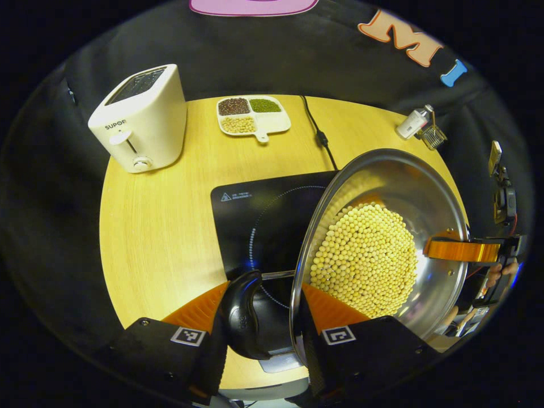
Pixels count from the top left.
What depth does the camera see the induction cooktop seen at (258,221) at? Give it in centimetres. 22.5 centimetres
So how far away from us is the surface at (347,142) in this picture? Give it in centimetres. 39.3 centimetres
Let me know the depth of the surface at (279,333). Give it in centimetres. 18.7 centimetres
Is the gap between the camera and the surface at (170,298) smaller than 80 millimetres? nope
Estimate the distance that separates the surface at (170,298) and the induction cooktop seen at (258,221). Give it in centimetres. 19.4 centimetres
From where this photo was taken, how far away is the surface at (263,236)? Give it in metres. 0.220 metres
